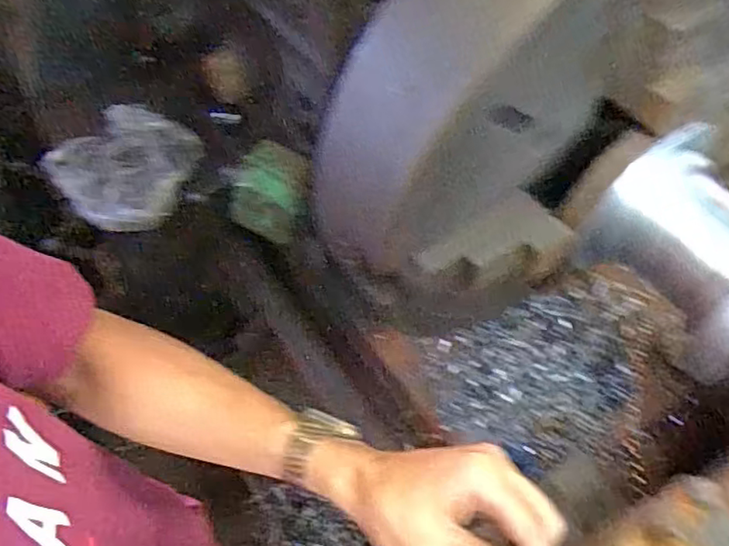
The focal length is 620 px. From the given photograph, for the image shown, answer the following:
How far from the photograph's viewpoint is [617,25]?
43.0cm

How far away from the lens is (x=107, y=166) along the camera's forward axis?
92.8 centimetres

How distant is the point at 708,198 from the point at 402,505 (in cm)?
36.8

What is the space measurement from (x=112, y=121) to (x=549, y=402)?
0.774 metres

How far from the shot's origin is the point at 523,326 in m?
0.869

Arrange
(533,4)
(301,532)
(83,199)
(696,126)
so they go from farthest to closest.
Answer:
1. (301,532)
2. (83,199)
3. (696,126)
4. (533,4)

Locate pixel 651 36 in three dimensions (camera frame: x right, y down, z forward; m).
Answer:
(0.206, -0.170, 0.443)

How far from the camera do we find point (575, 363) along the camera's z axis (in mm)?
828

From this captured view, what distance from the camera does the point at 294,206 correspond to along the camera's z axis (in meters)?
0.671

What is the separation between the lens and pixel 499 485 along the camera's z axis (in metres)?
0.334

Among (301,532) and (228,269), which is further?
(301,532)

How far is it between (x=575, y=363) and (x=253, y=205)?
473mm

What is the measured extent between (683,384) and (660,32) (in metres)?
0.515

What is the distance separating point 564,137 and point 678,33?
0.109 meters

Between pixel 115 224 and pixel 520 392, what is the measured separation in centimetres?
60.2

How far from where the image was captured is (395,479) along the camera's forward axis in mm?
346

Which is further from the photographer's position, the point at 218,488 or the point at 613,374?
the point at 218,488

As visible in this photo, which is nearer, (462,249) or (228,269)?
(462,249)

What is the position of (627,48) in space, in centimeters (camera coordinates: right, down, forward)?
(19.0, -16.2, 44.6)

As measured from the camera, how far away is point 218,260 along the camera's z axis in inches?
35.07

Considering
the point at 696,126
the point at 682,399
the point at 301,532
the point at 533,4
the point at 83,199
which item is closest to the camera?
the point at 533,4

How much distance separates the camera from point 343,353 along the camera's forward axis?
87.1cm

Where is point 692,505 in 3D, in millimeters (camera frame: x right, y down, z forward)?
(202, 144, 382)
